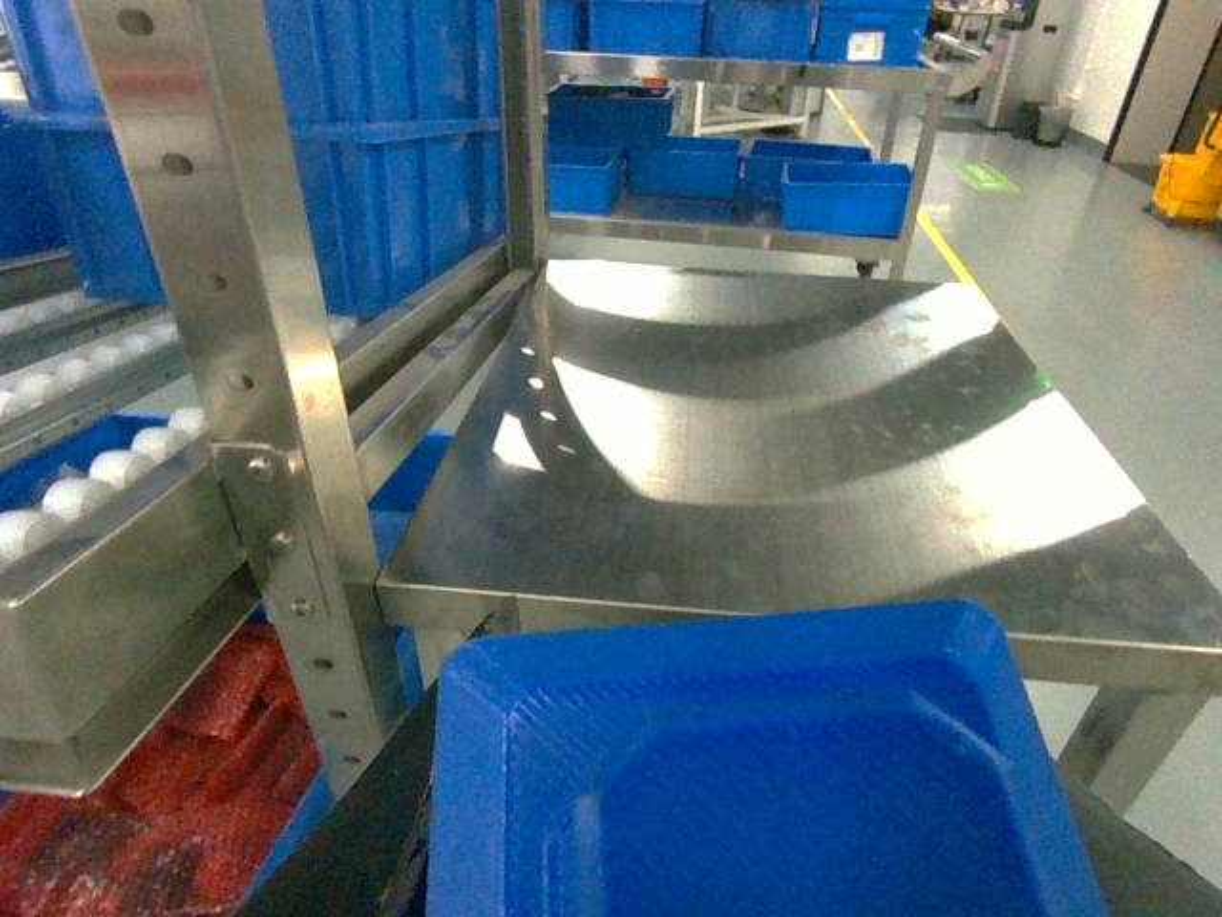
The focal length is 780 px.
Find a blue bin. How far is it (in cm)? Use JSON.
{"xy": [892, 772], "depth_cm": 5.9}
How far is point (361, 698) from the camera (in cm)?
49.4
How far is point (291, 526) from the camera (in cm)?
41.0
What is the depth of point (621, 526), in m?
0.534
